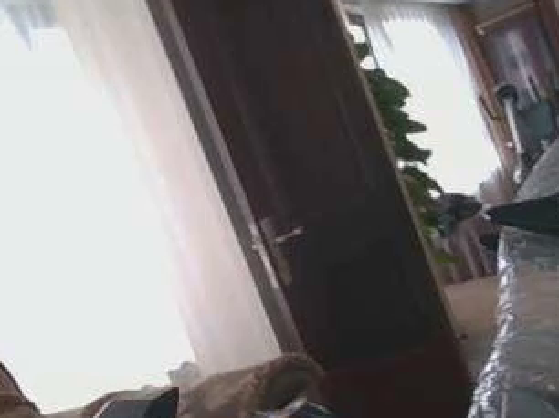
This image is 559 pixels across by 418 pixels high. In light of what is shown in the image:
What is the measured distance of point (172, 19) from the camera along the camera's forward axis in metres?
2.303

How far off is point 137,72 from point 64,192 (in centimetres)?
79.8

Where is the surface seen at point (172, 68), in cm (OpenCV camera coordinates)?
(-34.9, -46.1, 239.5)

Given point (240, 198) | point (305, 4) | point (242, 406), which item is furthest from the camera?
point (305, 4)

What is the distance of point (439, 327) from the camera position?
2.873m

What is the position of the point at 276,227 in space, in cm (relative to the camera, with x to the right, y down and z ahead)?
(-0.8, 6.1, 238.0)

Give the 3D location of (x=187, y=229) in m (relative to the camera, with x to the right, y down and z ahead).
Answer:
(-0.321, 0.071, 2.528)

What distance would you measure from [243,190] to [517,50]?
9.461ft

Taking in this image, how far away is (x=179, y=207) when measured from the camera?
2520 millimetres

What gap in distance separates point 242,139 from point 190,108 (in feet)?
0.652

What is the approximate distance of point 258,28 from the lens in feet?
8.373

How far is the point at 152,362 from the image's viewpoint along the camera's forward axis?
3.123 meters

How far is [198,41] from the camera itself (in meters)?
2.339

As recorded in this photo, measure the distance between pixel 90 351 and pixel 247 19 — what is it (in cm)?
143.5

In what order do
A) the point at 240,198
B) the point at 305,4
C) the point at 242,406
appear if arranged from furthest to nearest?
the point at 305,4 > the point at 240,198 > the point at 242,406

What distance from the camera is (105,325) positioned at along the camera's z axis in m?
2.981

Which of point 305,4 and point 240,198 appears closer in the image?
point 240,198

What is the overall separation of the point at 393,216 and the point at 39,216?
1.407 m

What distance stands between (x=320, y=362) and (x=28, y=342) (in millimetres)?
1113

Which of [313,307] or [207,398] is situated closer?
[207,398]

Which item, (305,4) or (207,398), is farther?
(305,4)

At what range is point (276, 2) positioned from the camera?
2.646 m

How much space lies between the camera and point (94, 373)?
2.869 m
